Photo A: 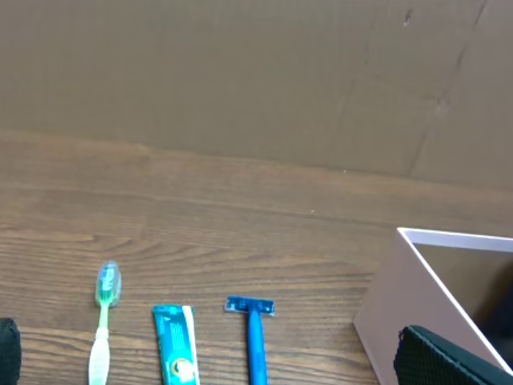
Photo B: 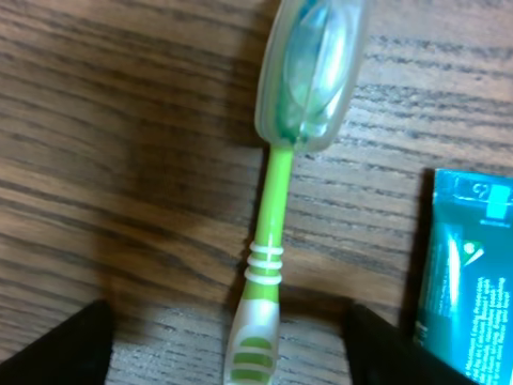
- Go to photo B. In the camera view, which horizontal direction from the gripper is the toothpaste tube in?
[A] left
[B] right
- B
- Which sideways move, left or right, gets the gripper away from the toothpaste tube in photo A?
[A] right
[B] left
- A
